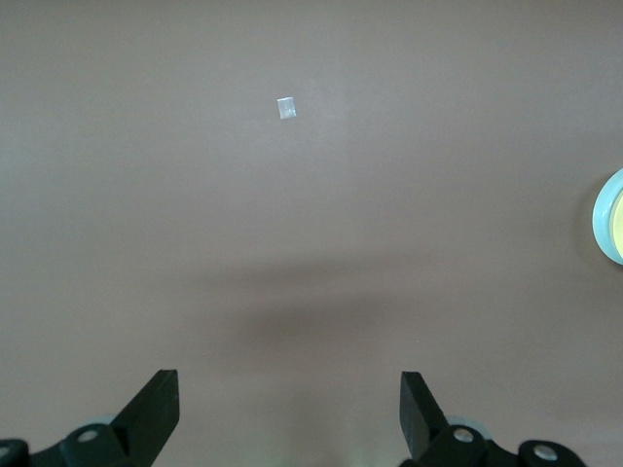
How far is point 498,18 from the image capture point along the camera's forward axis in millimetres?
565

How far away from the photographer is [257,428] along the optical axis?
66.0 centimetres

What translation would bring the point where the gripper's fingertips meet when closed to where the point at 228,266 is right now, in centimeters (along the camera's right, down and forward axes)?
(-13.0, -1.6, 45.0)

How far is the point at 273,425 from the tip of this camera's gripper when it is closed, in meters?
0.57

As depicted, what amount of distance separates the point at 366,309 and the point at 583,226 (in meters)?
0.38

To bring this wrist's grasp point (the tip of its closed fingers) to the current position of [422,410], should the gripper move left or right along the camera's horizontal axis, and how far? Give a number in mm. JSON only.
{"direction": "right", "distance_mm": 45}

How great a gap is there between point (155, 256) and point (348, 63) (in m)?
0.43

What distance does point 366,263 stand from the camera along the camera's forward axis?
24.33 inches

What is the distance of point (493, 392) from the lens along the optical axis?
0.66 metres

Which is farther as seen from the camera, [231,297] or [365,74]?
[231,297]

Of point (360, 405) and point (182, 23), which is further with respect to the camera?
point (360, 405)

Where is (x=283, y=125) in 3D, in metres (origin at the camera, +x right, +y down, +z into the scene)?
(-0.048, -0.174, 0.581)

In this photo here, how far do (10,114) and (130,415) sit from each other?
656mm

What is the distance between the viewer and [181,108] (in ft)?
1.89

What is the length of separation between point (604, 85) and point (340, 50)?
0.42 m

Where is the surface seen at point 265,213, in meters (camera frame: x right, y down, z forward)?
(-0.079, -0.039, 0.602)

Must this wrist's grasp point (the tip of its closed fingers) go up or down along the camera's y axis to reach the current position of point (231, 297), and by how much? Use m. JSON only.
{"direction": "down", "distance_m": 0.036}

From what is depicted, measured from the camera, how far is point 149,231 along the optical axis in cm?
60.3

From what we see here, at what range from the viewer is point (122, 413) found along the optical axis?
0.12m

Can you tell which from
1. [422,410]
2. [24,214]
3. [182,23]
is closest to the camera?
[422,410]

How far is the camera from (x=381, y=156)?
1.943 ft

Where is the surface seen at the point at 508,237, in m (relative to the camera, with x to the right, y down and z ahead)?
(0.319, 0.000, 0.617)

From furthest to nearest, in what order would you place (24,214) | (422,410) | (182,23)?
(24,214) → (182,23) → (422,410)

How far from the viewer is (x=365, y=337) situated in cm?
63.7

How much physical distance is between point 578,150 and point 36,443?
1037 mm

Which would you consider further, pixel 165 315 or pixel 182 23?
pixel 165 315

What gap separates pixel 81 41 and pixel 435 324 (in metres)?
0.71
